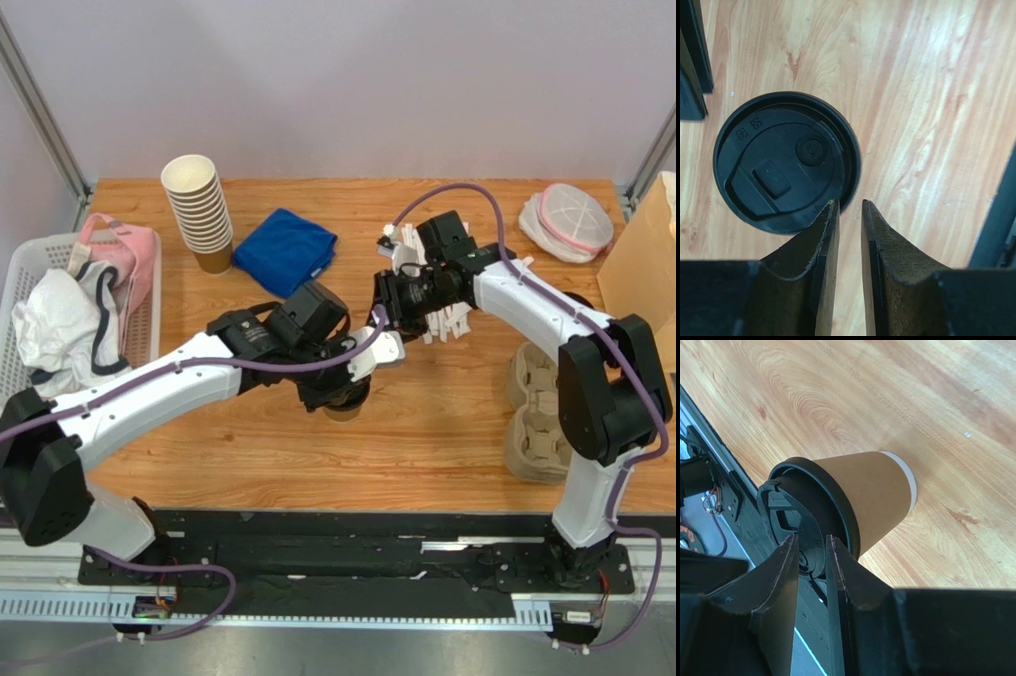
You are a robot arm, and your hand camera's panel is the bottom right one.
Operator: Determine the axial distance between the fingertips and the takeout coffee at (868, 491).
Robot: 5.2 centimeters along the approach axis.
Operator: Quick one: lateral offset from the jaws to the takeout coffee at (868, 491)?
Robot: Just about 3.7 centimeters right.
